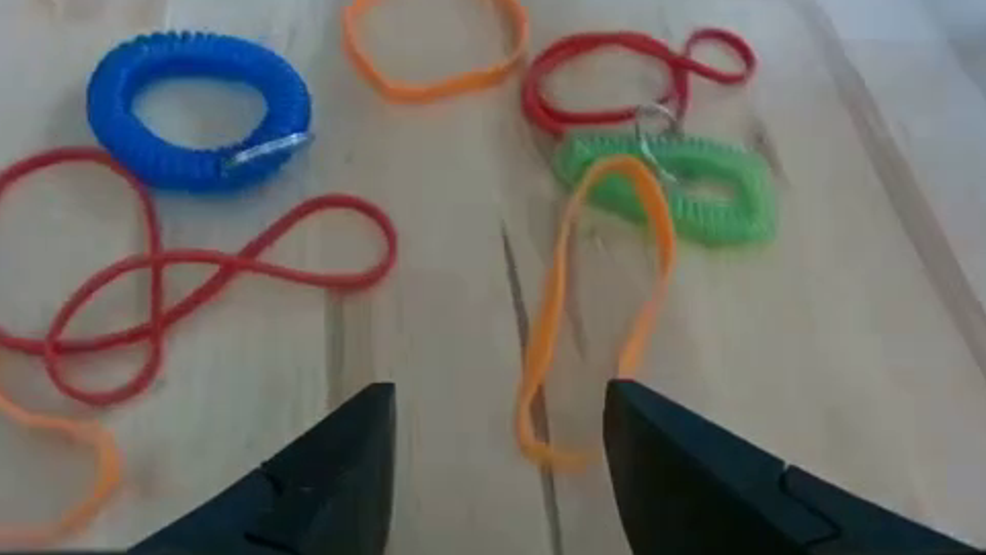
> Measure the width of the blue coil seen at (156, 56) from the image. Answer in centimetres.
5.4 centimetres.
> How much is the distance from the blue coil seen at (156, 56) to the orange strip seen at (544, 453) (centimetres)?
13.8 centimetres.
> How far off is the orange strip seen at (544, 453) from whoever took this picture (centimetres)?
14.1 centimetres.
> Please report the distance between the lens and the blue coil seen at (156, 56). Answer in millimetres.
170 millimetres.
